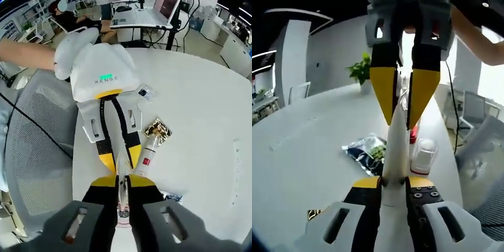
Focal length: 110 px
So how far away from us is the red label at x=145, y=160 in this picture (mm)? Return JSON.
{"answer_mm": 246}
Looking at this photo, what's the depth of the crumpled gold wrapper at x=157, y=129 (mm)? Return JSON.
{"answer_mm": 297}
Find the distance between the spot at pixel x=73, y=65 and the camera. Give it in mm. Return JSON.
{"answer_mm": 81}
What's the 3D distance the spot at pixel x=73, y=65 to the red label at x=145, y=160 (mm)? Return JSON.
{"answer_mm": 232}
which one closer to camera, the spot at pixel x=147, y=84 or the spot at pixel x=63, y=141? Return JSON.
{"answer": "spot at pixel x=63, y=141"}
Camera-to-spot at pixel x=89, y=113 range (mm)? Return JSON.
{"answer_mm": 147}
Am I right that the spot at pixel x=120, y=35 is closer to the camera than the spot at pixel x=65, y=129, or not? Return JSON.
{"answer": false}
